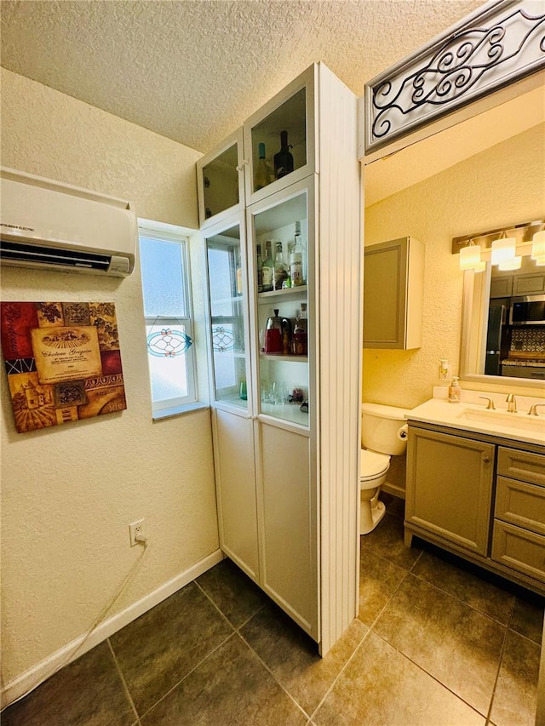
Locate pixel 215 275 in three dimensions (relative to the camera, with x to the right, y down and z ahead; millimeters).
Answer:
(-321, -498, 1625)

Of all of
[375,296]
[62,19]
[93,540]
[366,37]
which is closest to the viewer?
[62,19]

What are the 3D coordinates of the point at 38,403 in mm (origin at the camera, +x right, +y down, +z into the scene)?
(-917, 160, 1123)

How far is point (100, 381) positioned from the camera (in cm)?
127

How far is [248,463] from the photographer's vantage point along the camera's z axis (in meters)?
1.47

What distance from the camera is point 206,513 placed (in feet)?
5.70

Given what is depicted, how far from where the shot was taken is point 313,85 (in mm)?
962

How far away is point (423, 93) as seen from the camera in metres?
0.93

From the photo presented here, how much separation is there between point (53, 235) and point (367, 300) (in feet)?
6.04

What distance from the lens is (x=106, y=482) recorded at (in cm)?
133

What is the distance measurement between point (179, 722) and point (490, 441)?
1.79 metres

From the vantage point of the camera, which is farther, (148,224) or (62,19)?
(148,224)

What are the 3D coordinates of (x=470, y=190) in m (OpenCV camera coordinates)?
(1.28, -1.11, 1.85)

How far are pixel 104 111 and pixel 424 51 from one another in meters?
1.25

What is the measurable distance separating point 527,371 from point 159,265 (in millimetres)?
2248

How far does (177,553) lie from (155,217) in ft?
5.96

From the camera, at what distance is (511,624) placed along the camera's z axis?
4.47ft

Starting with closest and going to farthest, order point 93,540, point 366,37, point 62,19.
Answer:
point 62,19, point 366,37, point 93,540

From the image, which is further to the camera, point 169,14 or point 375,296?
point 375,296

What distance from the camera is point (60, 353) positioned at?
115cm

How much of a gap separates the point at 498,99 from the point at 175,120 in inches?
49.6

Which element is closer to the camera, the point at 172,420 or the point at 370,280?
the point at 172,420

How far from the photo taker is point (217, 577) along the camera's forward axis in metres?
1.70
